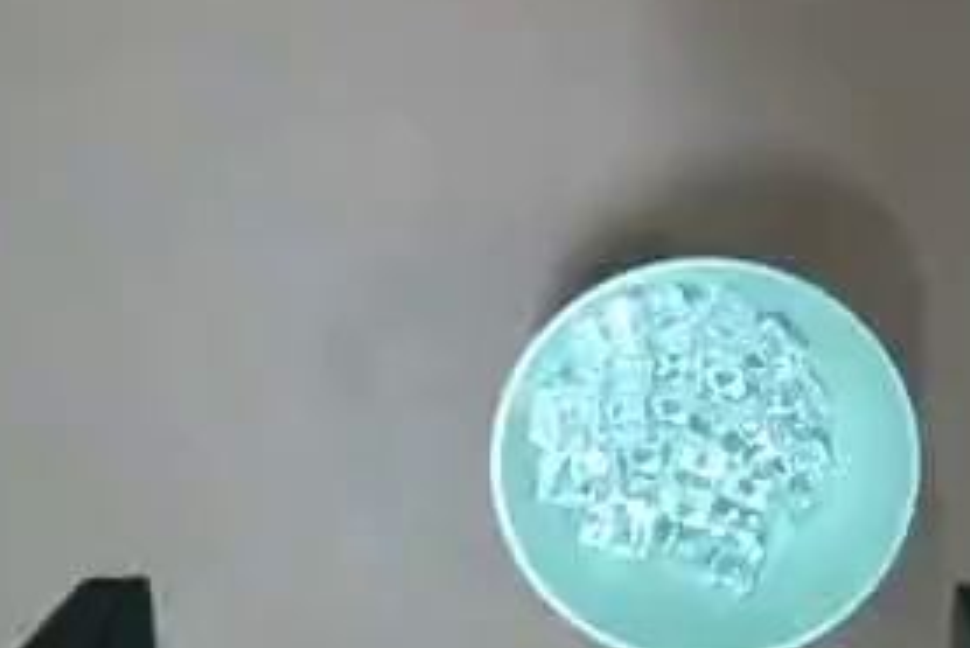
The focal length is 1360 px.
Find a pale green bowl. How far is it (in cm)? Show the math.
Position in the image: (632, 607)
Endpoints: (492, 464), (919, 464)
Span in the image = 919 - 492 = 427 px
Actual span: about 13.5 cm
Distance from the camera = focal length * actual span / span in the image = 1360 * 13.5 / 427 = 43.0 cm
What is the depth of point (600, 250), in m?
0.473
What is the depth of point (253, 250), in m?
0.475
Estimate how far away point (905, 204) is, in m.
0.470
